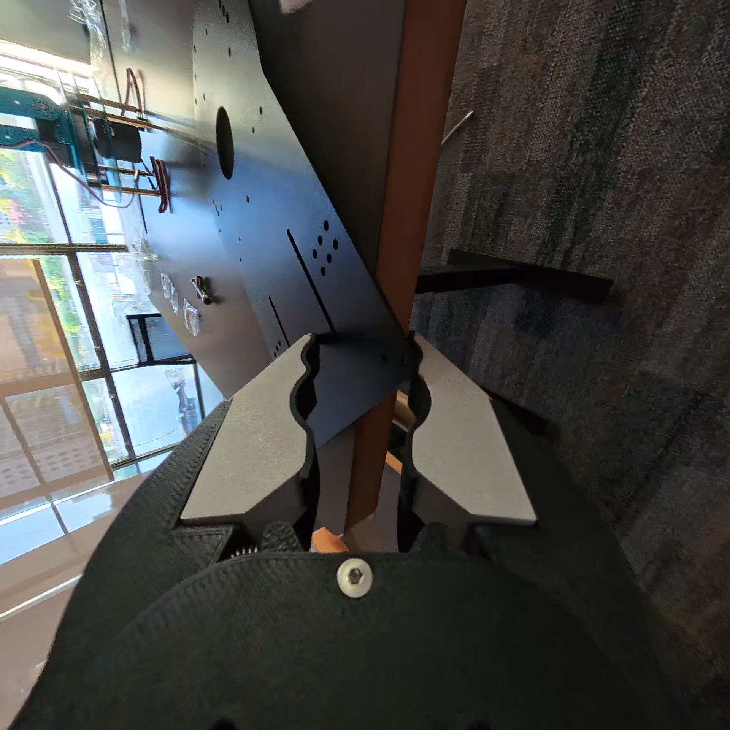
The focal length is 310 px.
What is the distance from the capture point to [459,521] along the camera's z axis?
0.06m

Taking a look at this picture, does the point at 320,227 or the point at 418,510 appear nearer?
the point at 418,510

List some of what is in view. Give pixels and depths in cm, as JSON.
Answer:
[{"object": "bolt", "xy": [201, 290], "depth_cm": 33.8}, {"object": "long black metal plate", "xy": [276, 221], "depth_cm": 17.8}, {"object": "black table leg", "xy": [513, 276], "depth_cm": 99.5}, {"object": "teal circuit board assembly", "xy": [39, 118], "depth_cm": 30.3}]

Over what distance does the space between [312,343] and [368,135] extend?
86 mm

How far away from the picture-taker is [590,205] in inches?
35.18

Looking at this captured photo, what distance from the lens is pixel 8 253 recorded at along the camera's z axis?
97.04 inches

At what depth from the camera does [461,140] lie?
1.13m

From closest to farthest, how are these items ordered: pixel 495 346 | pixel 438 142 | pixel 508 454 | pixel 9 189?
pixel 508 454
pixel 438 142
pixel 495 346
pixel 9 189

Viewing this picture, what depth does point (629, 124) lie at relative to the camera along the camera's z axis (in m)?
0.80

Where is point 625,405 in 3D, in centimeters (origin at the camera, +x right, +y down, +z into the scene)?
(79.4, 12.2, 93.3)

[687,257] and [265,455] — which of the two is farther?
[687,257]

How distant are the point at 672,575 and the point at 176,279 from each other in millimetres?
1517

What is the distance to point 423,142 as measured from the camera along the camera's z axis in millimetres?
126

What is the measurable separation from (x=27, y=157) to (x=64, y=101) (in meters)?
3.36

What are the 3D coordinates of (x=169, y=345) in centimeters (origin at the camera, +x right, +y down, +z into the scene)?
(-159.7, -15.7, 250.0)

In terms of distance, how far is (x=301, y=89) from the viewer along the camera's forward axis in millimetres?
147

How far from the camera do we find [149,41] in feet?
0.97

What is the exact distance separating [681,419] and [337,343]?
3.724 feet
